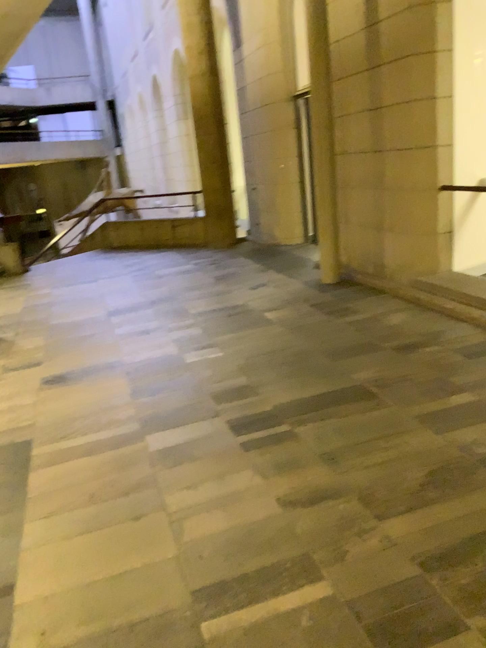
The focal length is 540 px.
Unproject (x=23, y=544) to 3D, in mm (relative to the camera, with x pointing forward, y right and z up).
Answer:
(2227, -905, -939)

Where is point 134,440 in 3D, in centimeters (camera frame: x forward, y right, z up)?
(296, -59, -68)

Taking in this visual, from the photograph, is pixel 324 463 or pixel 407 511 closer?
pixel 407 511

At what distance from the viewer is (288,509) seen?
2238 millimetres

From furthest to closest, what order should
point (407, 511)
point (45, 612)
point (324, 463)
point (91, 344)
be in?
point (91, 344), point (324, 463), point (407, 511), point (45, 612)

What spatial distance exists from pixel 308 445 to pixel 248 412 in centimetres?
54

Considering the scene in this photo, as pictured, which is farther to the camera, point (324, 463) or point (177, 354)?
point (177, 354)

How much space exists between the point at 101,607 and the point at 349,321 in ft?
10.1

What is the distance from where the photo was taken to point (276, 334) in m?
4.37

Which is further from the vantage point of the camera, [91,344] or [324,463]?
[91,344]

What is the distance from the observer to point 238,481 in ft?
8.13

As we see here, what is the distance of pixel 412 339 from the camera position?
12.8 ft

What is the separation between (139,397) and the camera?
3.52 meters

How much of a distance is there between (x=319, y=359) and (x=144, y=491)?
171 centimetres

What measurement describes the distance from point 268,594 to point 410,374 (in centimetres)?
192

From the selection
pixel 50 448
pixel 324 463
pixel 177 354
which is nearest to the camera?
pixel 324 463

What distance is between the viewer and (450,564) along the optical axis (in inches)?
72.7

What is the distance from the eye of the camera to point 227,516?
88.0 inches

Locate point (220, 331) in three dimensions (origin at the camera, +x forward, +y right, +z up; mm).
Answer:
(4590, -184, -125)

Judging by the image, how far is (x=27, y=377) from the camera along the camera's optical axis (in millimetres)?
4078

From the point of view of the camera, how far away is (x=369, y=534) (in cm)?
203

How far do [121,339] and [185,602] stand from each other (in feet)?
10.2

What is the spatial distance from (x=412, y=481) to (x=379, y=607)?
0.72m
